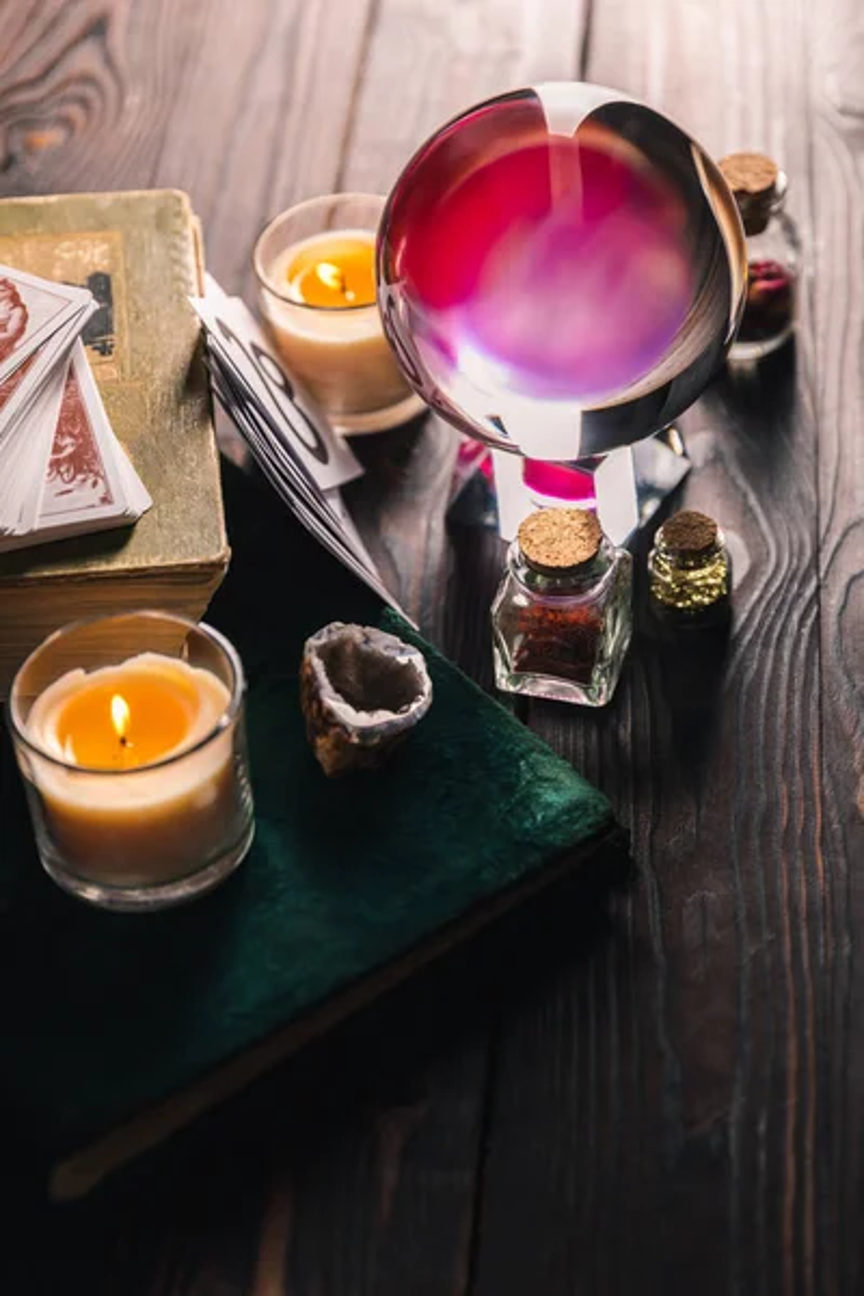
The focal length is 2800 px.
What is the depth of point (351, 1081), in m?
0.682
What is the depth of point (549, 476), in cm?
79.6
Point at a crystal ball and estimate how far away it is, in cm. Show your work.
Pixel: (560, 268)
Endpoints: (534, 454), (586, 87)
Size in the image = √((586 − 534)² + (454 − 87)²) = 371 px
Actual size ≈ 9.6 cm
Depth = focal length × actual size / size in the image = 2800 × 9.6 / 371 = 72.5 cm
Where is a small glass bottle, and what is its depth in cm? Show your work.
Pixel: (765, 253)
Endpoints: (759, 154), (770, 353)
Size in the image = √((770 − 759)² + (353 − 154)²) = 199 px
Actual size ≈ 6.0 cm
Depth = focal length × actual size / size in the image = 2800 × 6.0 / 199 = 84.4 cm
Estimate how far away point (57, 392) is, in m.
0.774
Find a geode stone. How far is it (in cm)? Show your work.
Pixel: (359, 694)
Endpoints: (348, 770), (370, 627)
Size in the image = √((370 − 348)² + (770 − 627)²) = 145 px
Actual size ≈ 3.7 cm
Depth = focal length × actual size / size in the image = 2800 × 3.7 / 145 = 71.4 cm
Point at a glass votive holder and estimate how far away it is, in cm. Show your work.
Pixel: (333, 312)
Endpoints: (303, 204), (366, 430)
Size in the image = √((366 − 303)² + (430 − 204)²) = 235 px
Actual size ≈ 7.0 cm
Depth = focal length × actual size / size in the image = 2800 × 7.0 / 235 = 83.4 cm
